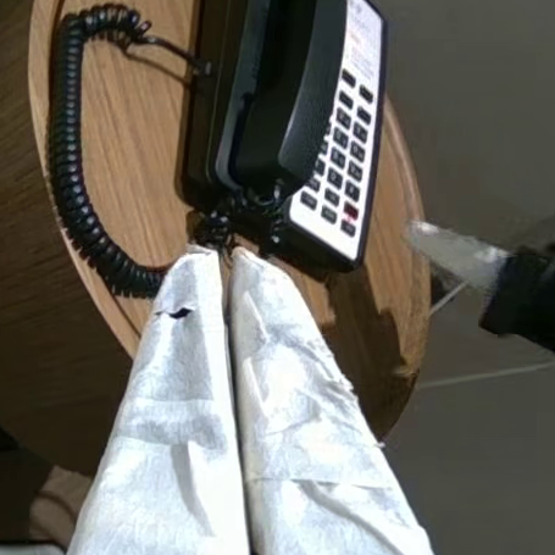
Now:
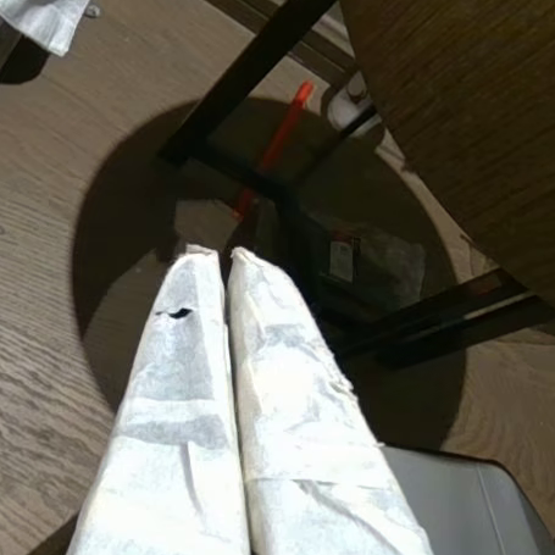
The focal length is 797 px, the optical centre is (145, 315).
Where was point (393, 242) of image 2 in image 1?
hidden
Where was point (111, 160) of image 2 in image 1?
out of view
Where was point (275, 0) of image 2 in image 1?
out of view
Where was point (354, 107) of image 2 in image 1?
out of view
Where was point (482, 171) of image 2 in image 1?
out of view
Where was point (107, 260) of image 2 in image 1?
out of view
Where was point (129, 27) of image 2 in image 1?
out of view
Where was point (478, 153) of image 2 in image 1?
out of view
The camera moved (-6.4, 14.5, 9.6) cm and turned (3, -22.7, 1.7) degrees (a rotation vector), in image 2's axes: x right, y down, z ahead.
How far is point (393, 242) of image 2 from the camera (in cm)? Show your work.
Same point in image 1: hidden, so can't triangulate
Estimated depth ≈ 100.4 cm
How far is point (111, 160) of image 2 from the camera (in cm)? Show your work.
Same point in image 1: out of view, so can't triangulate
Estimated depth ≈ 94.0 cm
